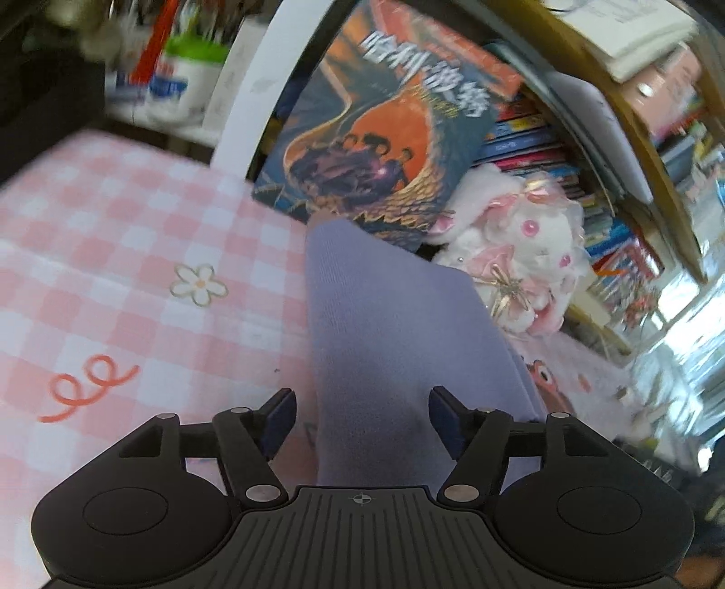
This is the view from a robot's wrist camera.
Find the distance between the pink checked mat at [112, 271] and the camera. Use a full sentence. The depth at the pink checked mat at [112, 271] is 170 millimeters.
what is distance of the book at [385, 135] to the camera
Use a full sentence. From where the picture was taken, the book at [385, 135] is about 264 millimeters away.
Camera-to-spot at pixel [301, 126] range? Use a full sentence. The picture puts the spot at pixel [301, 126] at a depth of 260 millimeters.
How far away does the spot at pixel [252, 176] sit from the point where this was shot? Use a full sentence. The distance from the camera to the spot at pixel [252, 176] is 304 millimeters.
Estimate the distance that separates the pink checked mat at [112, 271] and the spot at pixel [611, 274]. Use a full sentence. distance from the pink checked mat at [112, 271] to the spot at pixel [611, 274] is roughly 741 millimeters
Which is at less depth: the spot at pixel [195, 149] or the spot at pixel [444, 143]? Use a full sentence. Of the spot at pixel [195, 149] and the spot at pixel [444, 143], nearest the camera position is the spot at pixel [444, 143].
